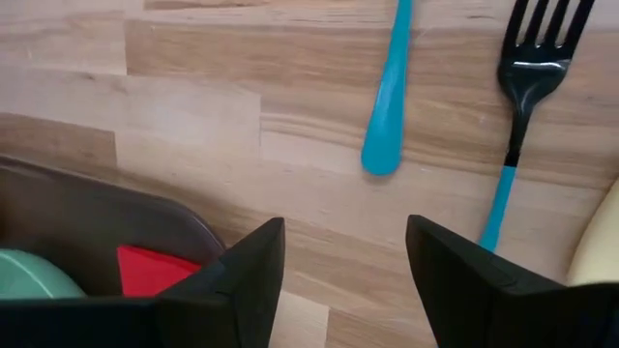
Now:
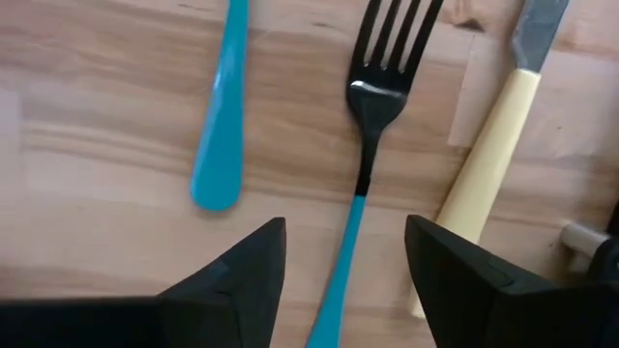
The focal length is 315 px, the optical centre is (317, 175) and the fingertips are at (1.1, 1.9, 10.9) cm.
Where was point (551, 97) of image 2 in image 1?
out of view
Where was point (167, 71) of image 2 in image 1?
[350, 70]
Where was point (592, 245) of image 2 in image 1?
out of view
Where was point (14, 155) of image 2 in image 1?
[255, 135]
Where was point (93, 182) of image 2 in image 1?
[299, 153]
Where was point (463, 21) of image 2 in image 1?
out of view
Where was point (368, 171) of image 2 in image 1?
[518, 145]
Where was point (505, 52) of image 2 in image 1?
out of view
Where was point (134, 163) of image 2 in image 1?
[326, 140]
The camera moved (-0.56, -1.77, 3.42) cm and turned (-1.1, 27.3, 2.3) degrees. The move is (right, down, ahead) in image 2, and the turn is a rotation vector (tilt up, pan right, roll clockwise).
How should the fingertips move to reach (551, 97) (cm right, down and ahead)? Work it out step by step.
Match in image 1: out of view, so can't triangulate
Estimated depth: about 13.2 cm
Right of the camera = (x - centre x) * depth / focal length = (551 - 317) * 13.2 / 315 = 9.8 cm
Down from the camera = (y - centre y) * depth / focal length = (97 - 175) * 13.2 / 315 = -3.3 cm
Offset = (right, down, depth) - fingertips = (9.8, -3.3, 13.2) - (1.1, 1.9, 10.9) = (8.7, -5.2, 2.3) cm
Between the fingers? no
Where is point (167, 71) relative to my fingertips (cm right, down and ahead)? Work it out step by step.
Match in image 1: (350, 70)
Lens distortion: small
Without the rotation = (350, 70) rotated by (1.1, -27.3, -2.3) degrees = (189, 57)
Disparity in x = 189 - 167 = 22 px
Pixels from centre = 189 - 317 = -128 px
Depth = (focal length * move right - pixels from centre * move ahead) / disparity = (315 * (-0.56) - (-128) * 3.42) / 22 = (-176.4 - (-437.76)) / 22 = 261.36 / 22 = 11.9 cm
Right of the camera = (x - centre x) * depth / focal length = (167 - 317) * 11.9 / 315 = -5.7 cm
Down from the camera = (y - centre y) * depth / focal length = (71 - 175) * 11.9 / 315 = -3.9 cm
Offset = (right, down, depth) - fingertips = (-5.7, -3.9, 11.9) - (1.1, 1.9, 10.9) = (-6.8, -5.8, 1.0) cm
Between the fingers? no
